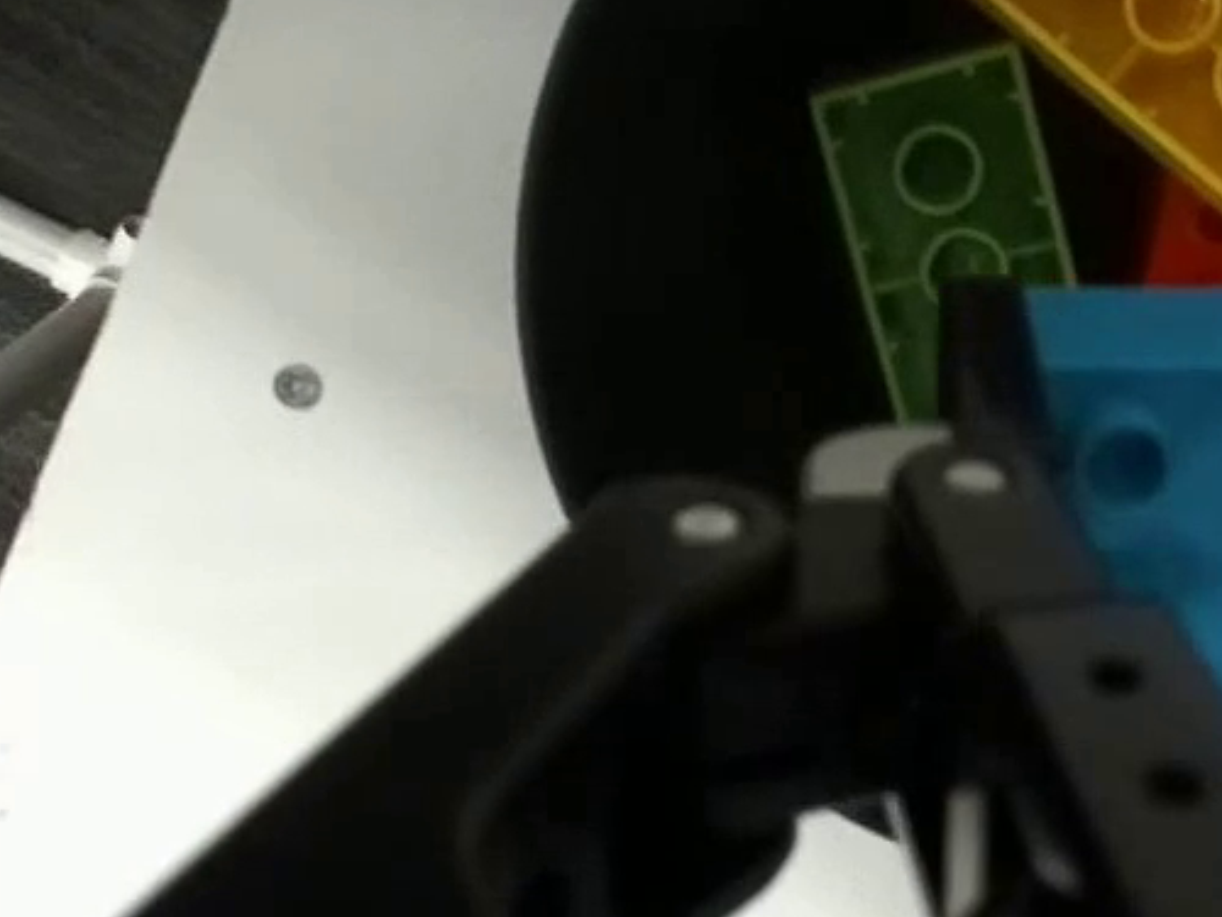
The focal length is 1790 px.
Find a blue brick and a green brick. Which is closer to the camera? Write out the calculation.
Blue brick: at (1215, 392), depth: about 16.1 cm
Green brick: at (947, 221), depth: about 26.7 cm
Depths: 16.1 < 26.7
Closer to the camera: blue brick
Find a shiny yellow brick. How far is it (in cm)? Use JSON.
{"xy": [1179, 1], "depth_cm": 24.1}
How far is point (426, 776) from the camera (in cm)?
9.4
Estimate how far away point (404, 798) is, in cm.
9.3
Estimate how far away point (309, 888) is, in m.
0.09
